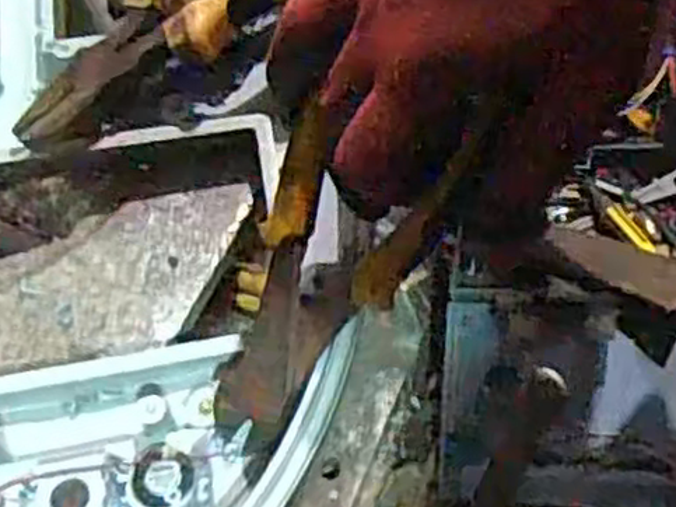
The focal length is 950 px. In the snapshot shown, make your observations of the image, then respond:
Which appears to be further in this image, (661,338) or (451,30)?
(661,338)

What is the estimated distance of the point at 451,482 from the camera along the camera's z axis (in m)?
0.740

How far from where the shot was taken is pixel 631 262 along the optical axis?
0.740 m

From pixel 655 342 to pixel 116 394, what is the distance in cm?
45.9

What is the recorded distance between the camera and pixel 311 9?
1.066 ft

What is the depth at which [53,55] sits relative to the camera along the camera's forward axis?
0.455 m

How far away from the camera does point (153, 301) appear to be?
0.439 meters

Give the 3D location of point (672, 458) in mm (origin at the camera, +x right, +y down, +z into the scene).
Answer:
(253, 154, 708)

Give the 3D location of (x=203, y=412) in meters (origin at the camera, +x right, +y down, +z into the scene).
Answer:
(-0.053, 0.063, 0.393)

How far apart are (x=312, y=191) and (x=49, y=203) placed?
16.9cm

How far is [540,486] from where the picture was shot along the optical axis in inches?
28.52

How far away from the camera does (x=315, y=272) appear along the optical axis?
42.3cm

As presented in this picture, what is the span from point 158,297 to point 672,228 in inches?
19.34

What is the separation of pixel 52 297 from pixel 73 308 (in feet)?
0.037

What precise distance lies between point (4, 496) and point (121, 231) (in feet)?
0.432

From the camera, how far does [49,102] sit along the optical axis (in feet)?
1.445

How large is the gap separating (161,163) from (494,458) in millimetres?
394

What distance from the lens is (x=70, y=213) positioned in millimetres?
465

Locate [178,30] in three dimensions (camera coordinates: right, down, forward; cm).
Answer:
(-7.1, -10.1, 42.8)
